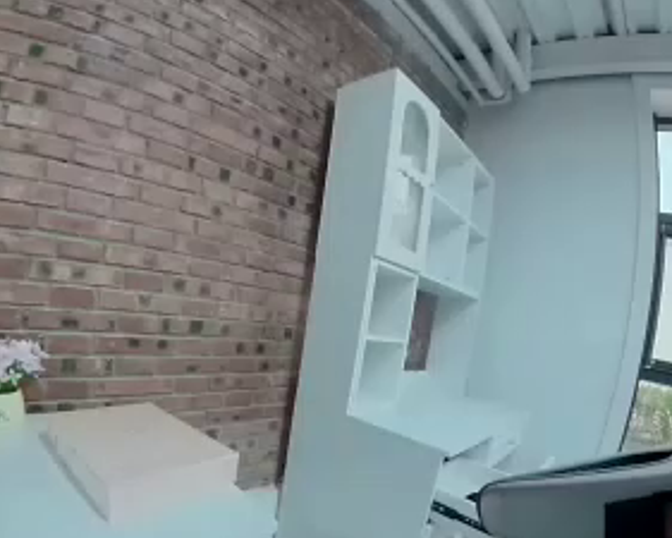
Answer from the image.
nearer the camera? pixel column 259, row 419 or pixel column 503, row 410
pixel column 259, row 419
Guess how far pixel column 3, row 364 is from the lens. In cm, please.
50.1
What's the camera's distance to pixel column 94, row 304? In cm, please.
77.3
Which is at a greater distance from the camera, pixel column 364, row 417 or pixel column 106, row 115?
pixel column 364, row 417
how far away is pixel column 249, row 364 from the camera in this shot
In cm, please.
114.2
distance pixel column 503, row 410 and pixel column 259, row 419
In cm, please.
113.6
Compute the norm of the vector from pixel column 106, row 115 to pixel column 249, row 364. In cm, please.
84.3
